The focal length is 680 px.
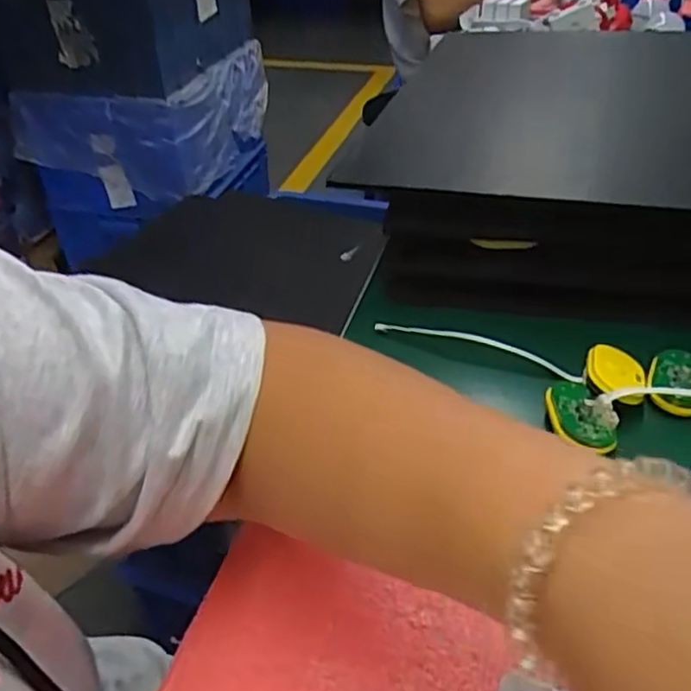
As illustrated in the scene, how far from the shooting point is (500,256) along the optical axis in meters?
0.498

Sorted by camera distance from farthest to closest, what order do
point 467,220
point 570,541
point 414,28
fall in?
1. point 414,28
2. point 467,220
3. point 570,541

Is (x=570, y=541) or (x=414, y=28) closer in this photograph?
(x=570, y=541)

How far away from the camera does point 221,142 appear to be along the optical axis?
1664 millimetres

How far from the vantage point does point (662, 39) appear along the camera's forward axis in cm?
83.2

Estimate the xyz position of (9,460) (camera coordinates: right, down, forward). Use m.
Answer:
(-0.111, 0.038, 0.225)

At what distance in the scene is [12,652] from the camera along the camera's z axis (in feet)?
0.786

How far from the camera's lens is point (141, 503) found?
255mm

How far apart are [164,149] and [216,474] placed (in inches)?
53.27

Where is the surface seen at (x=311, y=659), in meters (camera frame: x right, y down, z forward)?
(-0.014, 0.133, 0.292)

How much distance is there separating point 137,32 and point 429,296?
3.759 ft

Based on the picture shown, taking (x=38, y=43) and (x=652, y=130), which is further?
(x=38, y=43)

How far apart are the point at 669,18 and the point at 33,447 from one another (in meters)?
1.126

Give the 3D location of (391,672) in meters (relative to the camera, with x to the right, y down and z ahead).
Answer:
(0.019, 0.134, 0.283)

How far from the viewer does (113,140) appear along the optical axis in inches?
58.11

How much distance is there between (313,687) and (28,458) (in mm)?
150

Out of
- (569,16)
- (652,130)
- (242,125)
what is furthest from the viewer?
(242,125)

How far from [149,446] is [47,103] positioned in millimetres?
1467

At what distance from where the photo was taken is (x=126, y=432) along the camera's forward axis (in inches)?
9.54

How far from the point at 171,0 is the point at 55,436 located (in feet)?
4.706

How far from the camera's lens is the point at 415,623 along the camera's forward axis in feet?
0.986

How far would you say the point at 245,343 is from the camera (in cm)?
27.2

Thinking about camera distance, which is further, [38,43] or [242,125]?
[242,125]
